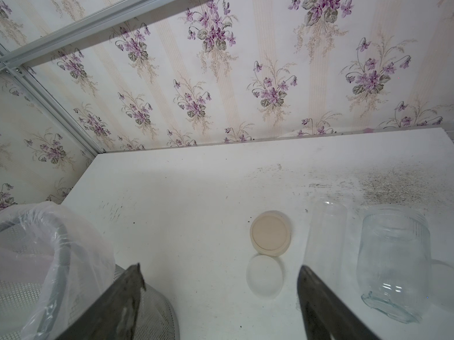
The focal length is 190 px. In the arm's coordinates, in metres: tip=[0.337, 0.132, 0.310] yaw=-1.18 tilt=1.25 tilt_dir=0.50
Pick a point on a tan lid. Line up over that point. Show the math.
Tan lid: pixel (269, 235)
Going straight down, the gripper lands at: (277, 339)
Offset right in the image ~ 0.016 m (as if seen from straight overhead; perspective puts the point's pixel left of the landing spot)
Offset up in the image ~ 0.154 m
Image right, in the arm's axes = (cos(yaw), sin(yaw)) = (cos(-1.18), sin(-1.18)) = (0.381, -0.925)
Image up, in the arm's axes = (-sin(yaw), cos(yaw)) = (0.925, 0.381)
Move = offset right * image right + offset up * image up = 0.016 * (0.381, -0.925) + 0.154 * (0.925, 0.381) = (0.149, 0.044) m
Goal = tip + move = (0.337, 0.132) + (0.149, 0.044) = (0.486, 0.176) m
Length of the move = sqrt(0.149**2 + 0.044**2) = 0.155 m
Already lined up (within 0.02 m)? 0.155 >= 0.02, so no
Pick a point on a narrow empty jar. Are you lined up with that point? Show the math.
Narrow empty jar: pixel (326, 242)
Going straight down, the gripper lands at: (277, 339)
Offset right in the image ~ 0.116 m
Offset up in the image ~ 0.131 m
Image right, in the arm's axes = (cos(yaw), sin(yaw)) = (cos(-1.18), sin(-1.18)) = (0.381, -0.925)
Image up, in the arm's axes = (-sin(yaw), cos(yaw)) = (0.925, 0.381)
Move = offset right * image right + offset up * image up = 0.116 * (0.381, -0.925) + 0.131 * (0.925, 0.381) = (0.165, -0.057) m
Goal = tip + move = (0.337, 0.132) + (0.165, -0.057) = (0.502, 0.075) m
Length of the move = sqrt(0.165**2 + (-0.057)**2) = 0.175 m
Lined up (within 0.02 m)? 0.175 >= 0.02, so no
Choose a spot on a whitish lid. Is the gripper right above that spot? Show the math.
Whitish lid: pixel (265, 275)
Going straight down, the gripper lands at: (277, 339)
Offset right in the image ~ -0.004 m
Offset up in the image ~ 0.086 m
Image right, in the arm's axes = (cos(yaw), sin(yaw)) = (cos(-1.18), sin(-1.18)) = (0.381, -0.925)
Image up, in the arm's axes = (-sin(yaw), cos(yaw)) = (0.925, 0.381)
Move = offset right * image right + offset up * image up = -0.004 * (0.381, -0.925) + 0.086 * (0.925, 0.381) = (0.078, 0.036) m
Goal = tip + move = (0.337, 0.132) + (0.078, 0.036) = (0.415, 0.168) m
Length of the move = sqrt(0.078**2 + 0.036**2) = 0.086 m
Lined up (within 0.02 m)? 0.086 >= 0.02, so no
